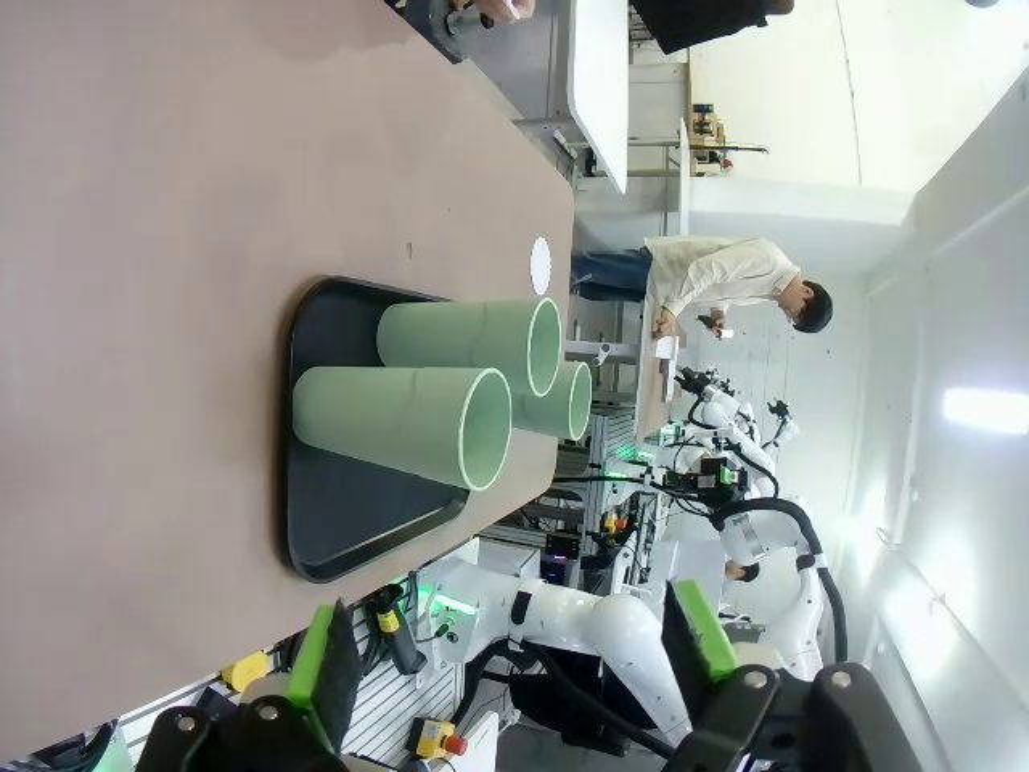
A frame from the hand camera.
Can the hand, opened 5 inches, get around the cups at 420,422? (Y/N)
Y.
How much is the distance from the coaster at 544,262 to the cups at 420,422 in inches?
25.0 inches.
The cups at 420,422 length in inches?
6.8 inches.
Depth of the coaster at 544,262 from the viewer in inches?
37.7 inches.
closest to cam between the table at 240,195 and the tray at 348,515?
The table.
